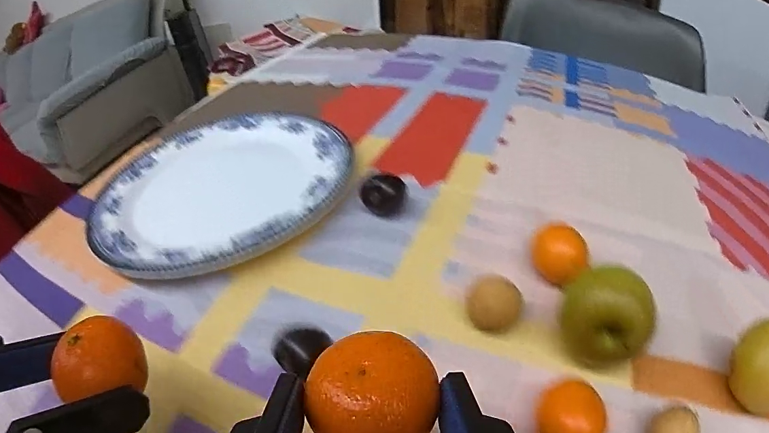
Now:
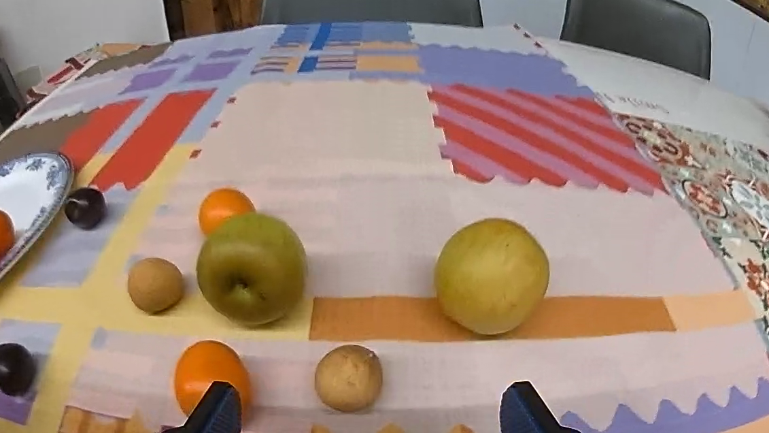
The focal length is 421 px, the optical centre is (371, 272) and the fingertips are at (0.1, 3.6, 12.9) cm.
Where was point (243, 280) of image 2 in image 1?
[612, 327]
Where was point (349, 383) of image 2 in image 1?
out of view
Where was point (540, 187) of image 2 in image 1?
out of view
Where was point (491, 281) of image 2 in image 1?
out of view
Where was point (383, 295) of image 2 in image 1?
[686, 362]
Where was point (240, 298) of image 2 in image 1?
[604, 343]
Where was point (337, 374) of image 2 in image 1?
[681, 427]
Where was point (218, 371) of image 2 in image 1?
[596, 410]
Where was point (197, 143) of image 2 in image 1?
[490, 157]
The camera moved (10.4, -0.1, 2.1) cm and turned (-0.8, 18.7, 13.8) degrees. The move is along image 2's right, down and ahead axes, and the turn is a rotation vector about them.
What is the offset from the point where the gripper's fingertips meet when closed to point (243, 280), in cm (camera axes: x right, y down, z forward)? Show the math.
Same point in image 1: (612, 327)
Lens distortion: too large to triangulate
Depth ≈ 16.5 cm
Right of the camera ≈ -5.2 cm
Down from the camera ≈ 0.3 cm
Offset = (right, down, depth) - fingertips = (-5.2, 0.3, 16.5) - (0.1, 3.6, 12.9) = (-5.3, -3.3, 3.6) cm
Is that point where the fingertips would close? no
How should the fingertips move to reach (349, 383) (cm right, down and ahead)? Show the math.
Same point in image 1: out of view, so can't triangulate
Depth ≈ 14.7 cm
Right of the camera = (x - centre x) · depth / focal length = (349 - 371) · 14.7 / 421 = -0.8 cm
Down from the camera = (y - centre y) · depth / focal length = (383 - 272) · 14.7 / 421 = 3.9 cm
Offset = (right, down, depth) - fingertips = (-0.8, 3.9, 14.7) - (0.1, 3.6, 12.9) = (-0.9, 0.3, 1.8) cm
Is that point where the fingertips would close? no
